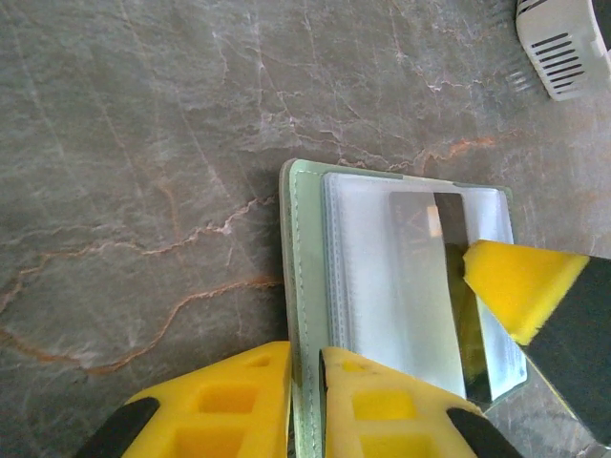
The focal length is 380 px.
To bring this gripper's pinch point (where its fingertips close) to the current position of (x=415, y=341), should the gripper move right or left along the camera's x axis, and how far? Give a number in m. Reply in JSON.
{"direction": "right", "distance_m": 0.036}

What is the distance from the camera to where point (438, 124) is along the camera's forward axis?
16.8 cm

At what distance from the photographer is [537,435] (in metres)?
0.214

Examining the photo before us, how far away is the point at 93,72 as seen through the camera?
7.6 cm

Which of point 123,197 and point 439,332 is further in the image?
point 439,332

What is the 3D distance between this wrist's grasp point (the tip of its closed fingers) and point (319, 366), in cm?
0.5

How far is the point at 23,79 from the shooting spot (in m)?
0.068

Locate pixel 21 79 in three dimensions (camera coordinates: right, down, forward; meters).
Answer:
(-0.051, -0.027, 0.068)

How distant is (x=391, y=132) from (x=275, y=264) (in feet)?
0.246

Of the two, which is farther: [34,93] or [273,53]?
[273,53]

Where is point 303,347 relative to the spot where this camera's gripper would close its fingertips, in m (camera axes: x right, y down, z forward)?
(-0.001, -0.005, 0.002)

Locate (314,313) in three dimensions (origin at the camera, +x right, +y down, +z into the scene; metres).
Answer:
(0.004, 0.022, 0.099)

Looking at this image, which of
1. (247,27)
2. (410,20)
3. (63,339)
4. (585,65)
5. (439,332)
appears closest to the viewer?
(63,339)

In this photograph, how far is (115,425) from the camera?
60 mm

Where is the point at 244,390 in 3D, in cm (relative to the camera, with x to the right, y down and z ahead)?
(-1.1, 3.1, 7.1)

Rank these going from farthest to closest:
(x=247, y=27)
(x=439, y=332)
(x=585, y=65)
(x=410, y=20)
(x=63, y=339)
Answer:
(x=585, y=65)
(x=410, y=20)
(x=439, y=332)
(x=247, y=27)
(x=63, y=339)

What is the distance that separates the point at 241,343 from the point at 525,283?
3.76 inches

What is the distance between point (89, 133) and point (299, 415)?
0.080m

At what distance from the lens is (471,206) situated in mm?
160

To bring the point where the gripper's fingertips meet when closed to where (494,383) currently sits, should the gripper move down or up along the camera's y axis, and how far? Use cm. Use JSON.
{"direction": "down", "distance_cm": 3.1}

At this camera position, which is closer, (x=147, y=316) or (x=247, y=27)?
(x=147, y=316)

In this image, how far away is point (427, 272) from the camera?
0.131 meters

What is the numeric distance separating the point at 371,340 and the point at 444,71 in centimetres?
13.5

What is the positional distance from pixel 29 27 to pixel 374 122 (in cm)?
10.3

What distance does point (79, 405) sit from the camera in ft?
0.229

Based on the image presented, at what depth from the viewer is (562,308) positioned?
115 mm

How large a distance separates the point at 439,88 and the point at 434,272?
0.090 m
